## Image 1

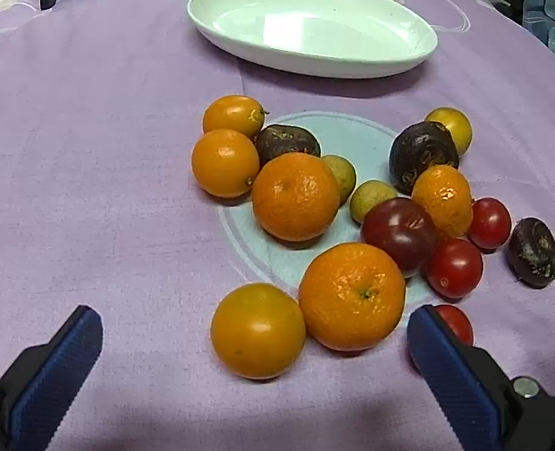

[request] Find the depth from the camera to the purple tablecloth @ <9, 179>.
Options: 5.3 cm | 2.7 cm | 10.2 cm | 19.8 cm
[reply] 19.8 cm
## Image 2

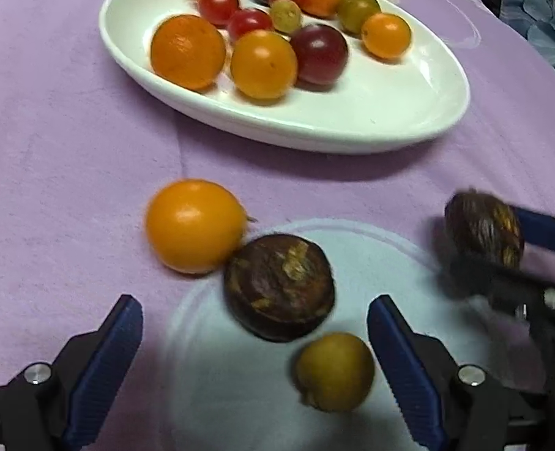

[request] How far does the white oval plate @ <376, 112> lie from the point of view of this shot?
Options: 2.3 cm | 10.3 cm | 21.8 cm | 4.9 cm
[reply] 21.8 cm
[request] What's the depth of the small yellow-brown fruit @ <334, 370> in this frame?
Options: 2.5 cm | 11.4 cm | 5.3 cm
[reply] 11.4 cm
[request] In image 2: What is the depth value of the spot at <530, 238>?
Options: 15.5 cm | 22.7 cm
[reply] 15.5 cm
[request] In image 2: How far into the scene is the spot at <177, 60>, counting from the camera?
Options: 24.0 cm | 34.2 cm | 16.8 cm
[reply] 16.8 cm
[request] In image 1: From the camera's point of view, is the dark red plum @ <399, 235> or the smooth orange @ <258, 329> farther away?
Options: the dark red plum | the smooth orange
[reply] the dark red plum
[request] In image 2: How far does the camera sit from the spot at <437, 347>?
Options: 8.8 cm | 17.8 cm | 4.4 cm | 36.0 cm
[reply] 8.8 cm
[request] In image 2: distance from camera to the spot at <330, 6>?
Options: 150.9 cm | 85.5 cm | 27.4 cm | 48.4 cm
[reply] 27.4 cm
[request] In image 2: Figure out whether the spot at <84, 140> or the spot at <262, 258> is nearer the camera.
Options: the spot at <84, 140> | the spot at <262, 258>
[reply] the spot at <262, 258>
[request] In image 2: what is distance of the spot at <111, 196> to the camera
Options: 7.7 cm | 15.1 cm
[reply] 15.1 cm
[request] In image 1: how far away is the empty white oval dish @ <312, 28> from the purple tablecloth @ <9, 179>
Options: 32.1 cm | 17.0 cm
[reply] 32.1 cm
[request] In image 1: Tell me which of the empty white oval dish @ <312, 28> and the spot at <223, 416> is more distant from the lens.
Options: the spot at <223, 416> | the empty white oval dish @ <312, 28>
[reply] the empty white oval dish @ <312, 28>
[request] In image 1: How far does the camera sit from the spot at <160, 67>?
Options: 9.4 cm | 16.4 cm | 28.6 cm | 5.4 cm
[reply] 28.6 cm
